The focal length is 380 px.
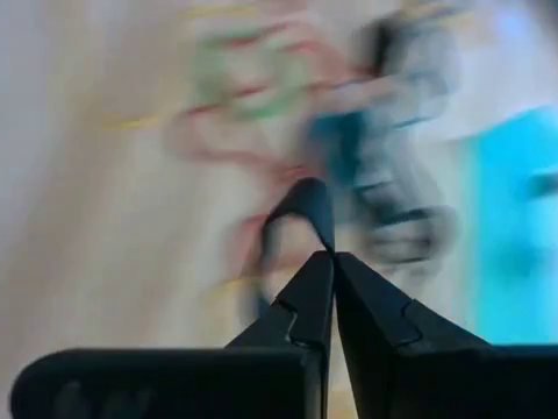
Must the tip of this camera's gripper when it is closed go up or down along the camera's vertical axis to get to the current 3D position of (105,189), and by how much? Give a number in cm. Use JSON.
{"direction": "up", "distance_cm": 2.7}

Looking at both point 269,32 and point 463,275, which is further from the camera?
point 463,275

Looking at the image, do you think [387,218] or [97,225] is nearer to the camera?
[97,225]

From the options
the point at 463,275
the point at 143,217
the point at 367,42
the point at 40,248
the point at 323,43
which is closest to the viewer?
the point at 40,248

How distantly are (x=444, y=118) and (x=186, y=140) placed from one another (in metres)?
0.24

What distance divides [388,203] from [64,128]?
0.675 ft

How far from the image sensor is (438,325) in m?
0.06

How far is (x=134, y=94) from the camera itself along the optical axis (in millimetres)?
189

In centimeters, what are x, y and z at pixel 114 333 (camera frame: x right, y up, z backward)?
(-7.2, -5.5, -17.2)

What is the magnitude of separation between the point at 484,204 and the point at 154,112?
0.979 ft

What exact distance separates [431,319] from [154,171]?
157 mm

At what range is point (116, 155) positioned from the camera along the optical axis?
7.18 inches

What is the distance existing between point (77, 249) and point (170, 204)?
4.5 centimetres

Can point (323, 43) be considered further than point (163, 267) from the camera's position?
Yes

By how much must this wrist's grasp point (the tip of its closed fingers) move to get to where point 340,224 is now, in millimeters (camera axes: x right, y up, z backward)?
(23, 9, -140)

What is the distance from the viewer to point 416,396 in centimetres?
5.4

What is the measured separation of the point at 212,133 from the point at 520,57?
41.7 cm

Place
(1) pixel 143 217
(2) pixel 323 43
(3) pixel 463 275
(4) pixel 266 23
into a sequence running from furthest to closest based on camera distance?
(3) pixel 463 275
(2) pixel 323 43
(4) pixel 266 23
(1) pixel 143 217

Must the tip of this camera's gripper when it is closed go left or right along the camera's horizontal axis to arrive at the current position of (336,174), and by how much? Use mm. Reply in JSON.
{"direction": "right", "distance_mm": 21}

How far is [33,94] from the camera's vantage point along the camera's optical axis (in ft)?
0.55

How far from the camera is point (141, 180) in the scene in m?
0.19

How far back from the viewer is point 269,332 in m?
0.06

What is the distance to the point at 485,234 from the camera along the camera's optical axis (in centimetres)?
33.7

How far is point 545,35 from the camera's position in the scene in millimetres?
481

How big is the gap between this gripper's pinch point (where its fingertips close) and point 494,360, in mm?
72

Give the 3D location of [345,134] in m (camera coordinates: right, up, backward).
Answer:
(0.047, 0.052, -0.260)

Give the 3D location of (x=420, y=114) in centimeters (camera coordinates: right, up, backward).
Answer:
(11.9, 8.0, -31.0)
